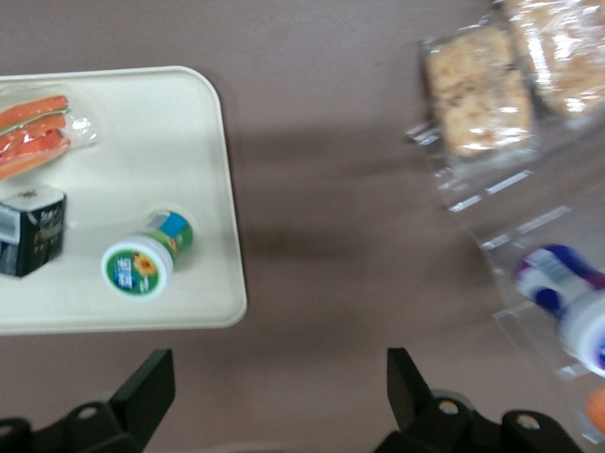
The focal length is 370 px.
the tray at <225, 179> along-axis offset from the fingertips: 206 millimeters
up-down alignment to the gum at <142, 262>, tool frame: 6 millimeters up
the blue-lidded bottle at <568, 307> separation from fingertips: 187 millimeters
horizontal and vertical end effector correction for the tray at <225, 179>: 69 millimeters to the left / 73 millimeters up
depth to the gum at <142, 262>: 294 millimeters
